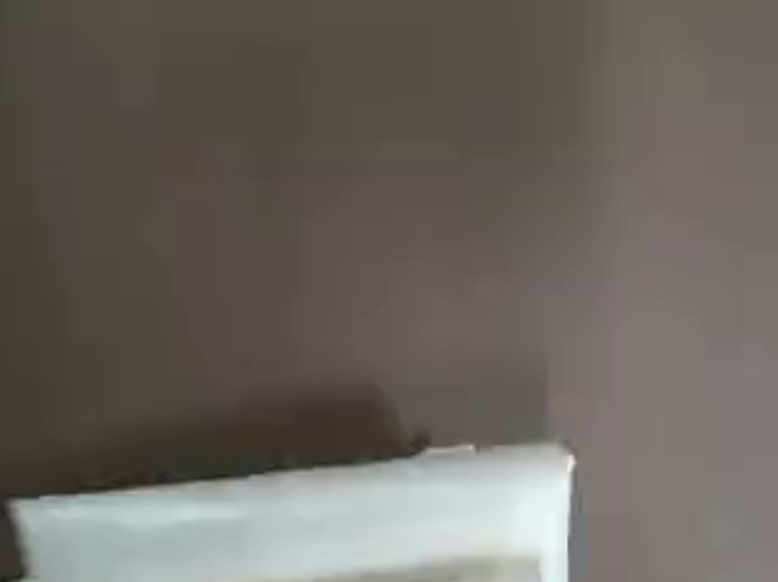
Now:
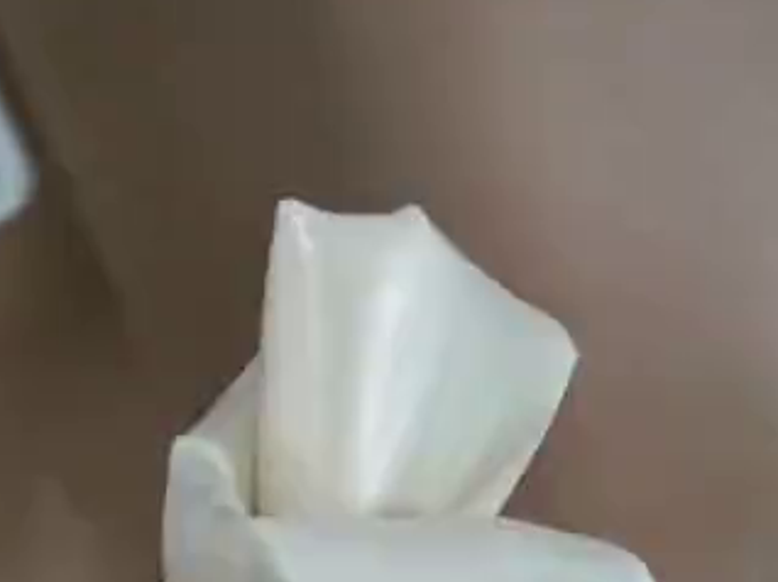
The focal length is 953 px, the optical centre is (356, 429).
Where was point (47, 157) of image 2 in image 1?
out of view
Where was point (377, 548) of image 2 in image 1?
moved
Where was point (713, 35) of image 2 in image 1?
[671, 375]
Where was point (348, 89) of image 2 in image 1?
[2, 261]
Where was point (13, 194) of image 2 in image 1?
out of view
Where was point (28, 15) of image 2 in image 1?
out of view
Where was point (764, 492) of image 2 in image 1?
out of view
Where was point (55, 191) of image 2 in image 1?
out of view
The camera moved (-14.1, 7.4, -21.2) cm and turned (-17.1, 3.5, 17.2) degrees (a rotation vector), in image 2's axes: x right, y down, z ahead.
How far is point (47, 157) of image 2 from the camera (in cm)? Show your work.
Match in image 1: out of view, so can't triangulate
Estimated depth ≈ 40.6 cm
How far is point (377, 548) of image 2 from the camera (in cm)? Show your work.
Match in image 1: it moved, so can't triangulate
Estimated depth ≈ 13.7 cm
